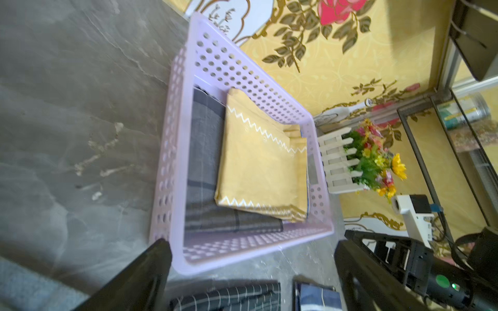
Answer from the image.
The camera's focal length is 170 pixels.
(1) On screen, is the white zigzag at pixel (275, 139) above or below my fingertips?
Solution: above
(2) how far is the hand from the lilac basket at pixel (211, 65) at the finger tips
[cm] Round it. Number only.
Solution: 25
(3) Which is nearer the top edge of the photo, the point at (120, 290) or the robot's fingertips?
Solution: the robot's fingertips
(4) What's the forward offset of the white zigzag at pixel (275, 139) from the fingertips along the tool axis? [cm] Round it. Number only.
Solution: 28
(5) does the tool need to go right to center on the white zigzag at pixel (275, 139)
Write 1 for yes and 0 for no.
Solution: 1
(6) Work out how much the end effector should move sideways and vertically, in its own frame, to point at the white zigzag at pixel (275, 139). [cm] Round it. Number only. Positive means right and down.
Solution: [6, 6]
